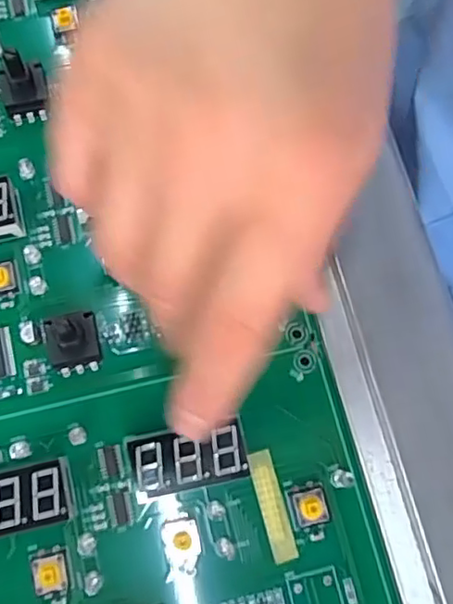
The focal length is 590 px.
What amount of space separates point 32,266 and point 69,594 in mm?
112

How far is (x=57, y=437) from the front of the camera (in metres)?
0.196

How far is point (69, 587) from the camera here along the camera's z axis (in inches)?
7.35

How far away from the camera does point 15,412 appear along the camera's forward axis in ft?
0.647

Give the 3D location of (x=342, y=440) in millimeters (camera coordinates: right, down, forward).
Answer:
(38, 47, 208)

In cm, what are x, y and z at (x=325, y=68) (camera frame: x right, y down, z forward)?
(1.9, -4.8, 12.3)

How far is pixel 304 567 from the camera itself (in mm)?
198

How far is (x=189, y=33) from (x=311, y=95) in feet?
0.101

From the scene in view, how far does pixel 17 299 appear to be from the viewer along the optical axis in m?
0.206

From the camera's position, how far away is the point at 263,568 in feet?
0.642

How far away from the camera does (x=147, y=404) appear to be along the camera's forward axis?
202mm

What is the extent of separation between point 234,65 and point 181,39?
14 mm

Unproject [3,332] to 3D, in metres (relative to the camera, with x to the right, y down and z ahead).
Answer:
(-0.081, 0.010, 0.202)

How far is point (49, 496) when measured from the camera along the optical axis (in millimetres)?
181

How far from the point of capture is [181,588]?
0.629 feet
